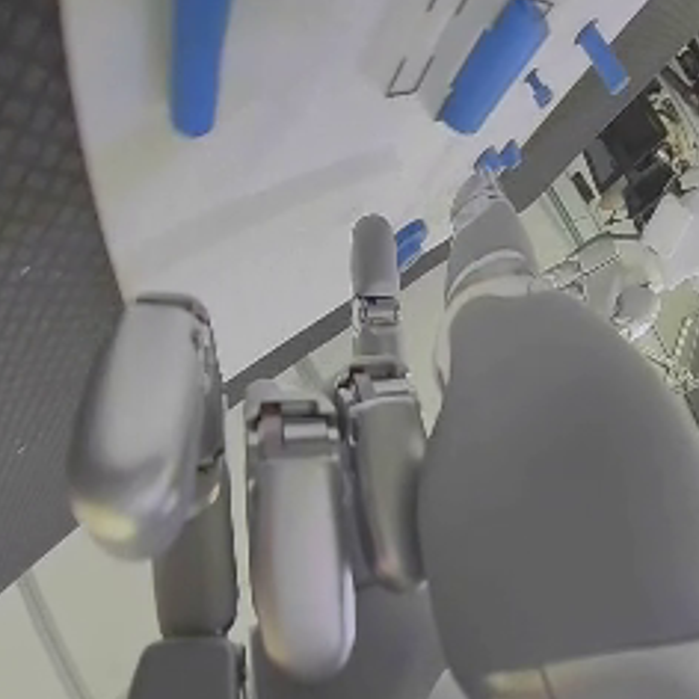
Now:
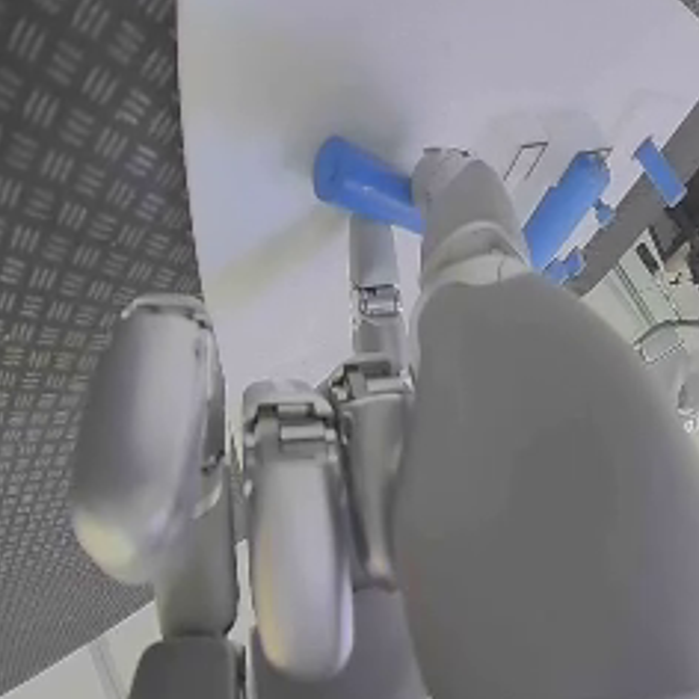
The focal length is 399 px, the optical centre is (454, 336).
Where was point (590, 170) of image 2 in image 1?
[527, 18]
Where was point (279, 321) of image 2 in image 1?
[173, 154]
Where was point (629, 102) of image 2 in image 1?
out of view
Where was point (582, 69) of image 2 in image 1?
out of view
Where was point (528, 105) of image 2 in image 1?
out of view
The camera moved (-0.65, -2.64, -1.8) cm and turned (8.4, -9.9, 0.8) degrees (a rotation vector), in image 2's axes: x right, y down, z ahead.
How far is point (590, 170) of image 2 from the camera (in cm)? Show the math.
In image 1: (527, 18)
Lens distortion: too large to triangulate
Depth by eye ≈ 17.3 cm
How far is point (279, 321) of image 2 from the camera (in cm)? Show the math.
In image 1: (173, 154)
Lens distortion: too large to triangulate
Depth by eye ≈ 15.1 cm
